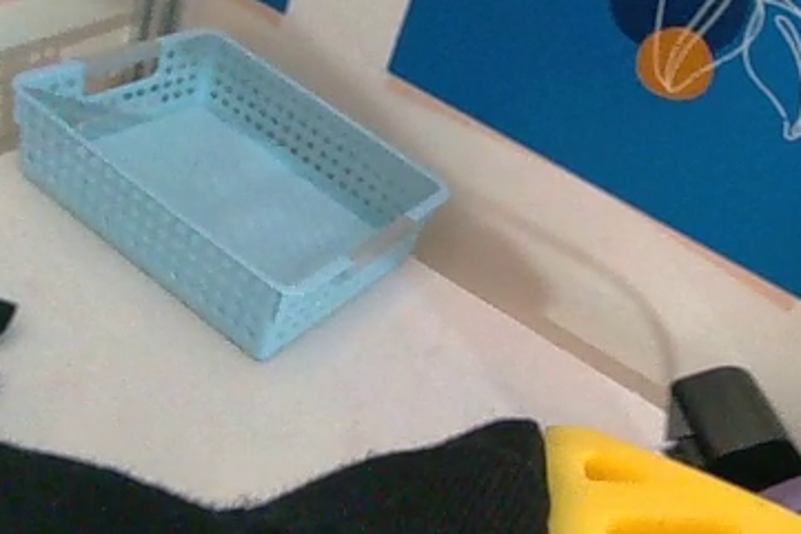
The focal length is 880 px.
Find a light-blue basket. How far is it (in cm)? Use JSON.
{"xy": [258, 204], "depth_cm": 76.5}
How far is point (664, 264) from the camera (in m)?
0.761
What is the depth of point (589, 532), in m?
0.068
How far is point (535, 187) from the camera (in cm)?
77.8
